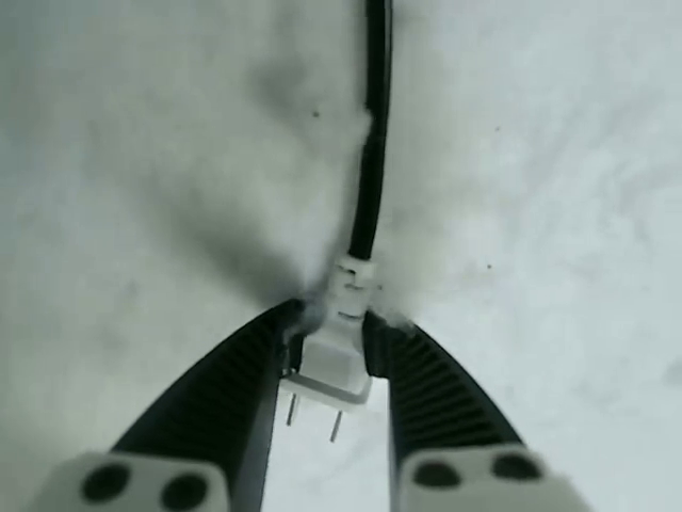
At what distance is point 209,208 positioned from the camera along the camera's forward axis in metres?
0.103

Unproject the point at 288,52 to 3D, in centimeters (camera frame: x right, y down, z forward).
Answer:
(-1.1, -3.6, 8.6)

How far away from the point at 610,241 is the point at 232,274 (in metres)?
0.084

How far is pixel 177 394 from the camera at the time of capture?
9.5cm

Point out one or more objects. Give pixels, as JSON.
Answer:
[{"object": "white two-prong plug", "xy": [328, 368]}]

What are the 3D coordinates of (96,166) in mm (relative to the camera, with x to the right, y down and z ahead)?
(-53, -19, 100)

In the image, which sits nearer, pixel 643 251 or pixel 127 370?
pixel 643 251

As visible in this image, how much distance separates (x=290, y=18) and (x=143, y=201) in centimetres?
4.9

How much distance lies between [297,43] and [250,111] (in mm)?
15

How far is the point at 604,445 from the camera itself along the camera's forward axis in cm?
13.2

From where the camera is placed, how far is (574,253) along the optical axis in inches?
4.18

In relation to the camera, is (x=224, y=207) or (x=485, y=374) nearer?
(x=224, y=207)

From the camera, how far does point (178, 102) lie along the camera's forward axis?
9.2cm

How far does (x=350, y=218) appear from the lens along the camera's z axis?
103mm

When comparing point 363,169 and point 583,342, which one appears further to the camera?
point 583,342

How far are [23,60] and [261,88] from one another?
0.148 ft

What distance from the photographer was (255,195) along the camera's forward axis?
3.97 inches

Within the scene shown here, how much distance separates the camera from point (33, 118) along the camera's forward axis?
0.313 ft
